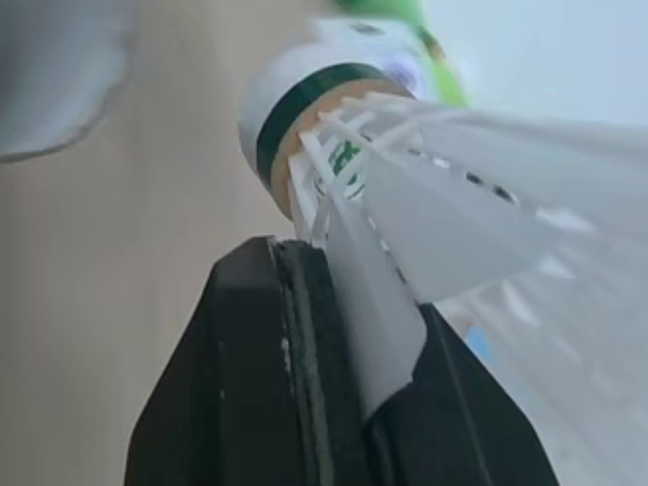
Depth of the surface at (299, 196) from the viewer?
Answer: 0.107 metres
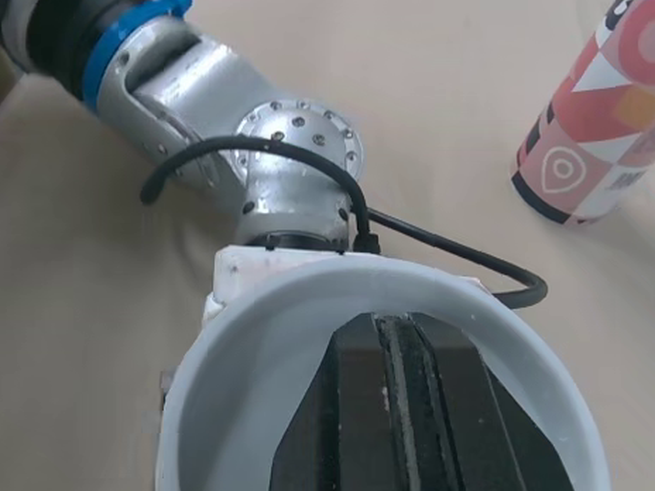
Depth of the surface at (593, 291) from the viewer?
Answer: 0.295 metres
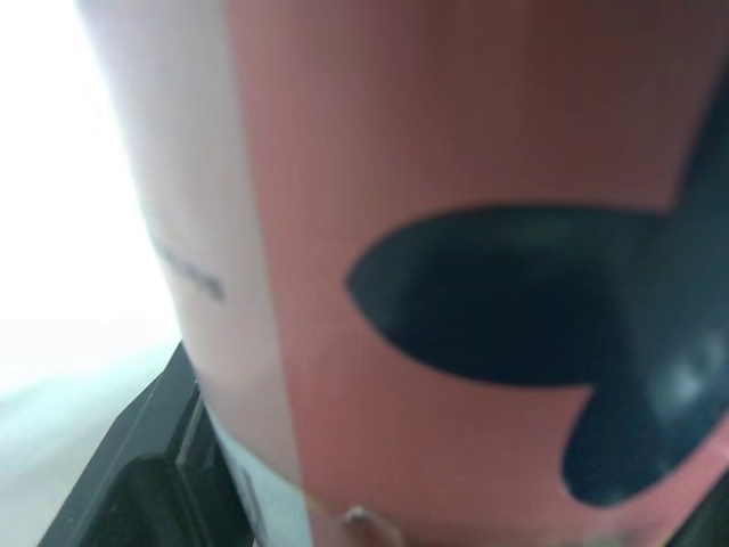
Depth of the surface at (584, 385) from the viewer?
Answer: 0.063 metres
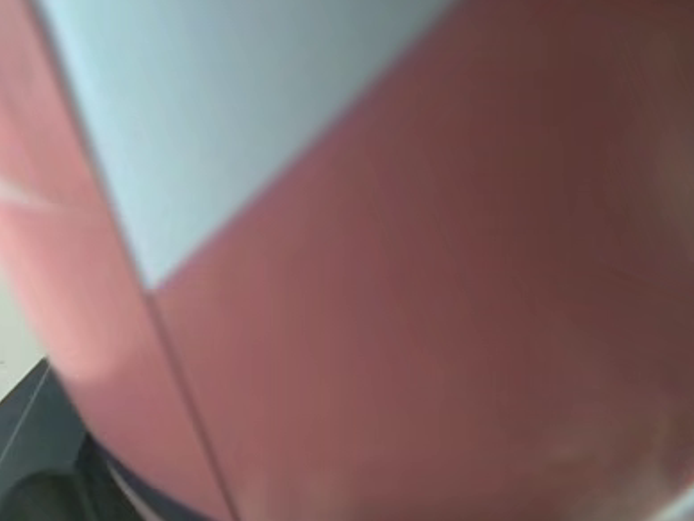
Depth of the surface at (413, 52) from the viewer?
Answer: 0.041 metres
